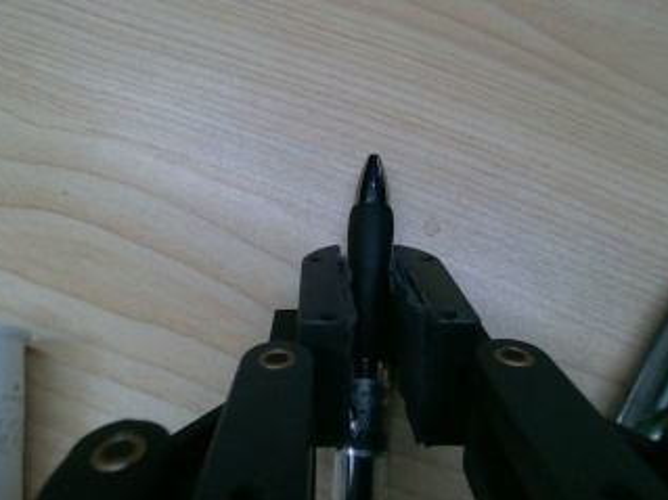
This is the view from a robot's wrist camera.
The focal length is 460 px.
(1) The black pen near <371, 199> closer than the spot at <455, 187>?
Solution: Yes.
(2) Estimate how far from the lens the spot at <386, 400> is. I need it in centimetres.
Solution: About 8.4 centimetres.
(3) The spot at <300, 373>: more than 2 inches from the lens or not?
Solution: Yes.
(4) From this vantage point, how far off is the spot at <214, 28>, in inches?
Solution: About 5.7 inches.
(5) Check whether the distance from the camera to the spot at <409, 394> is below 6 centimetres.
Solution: No.
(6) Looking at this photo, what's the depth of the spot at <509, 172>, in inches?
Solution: About 5.1 inches.
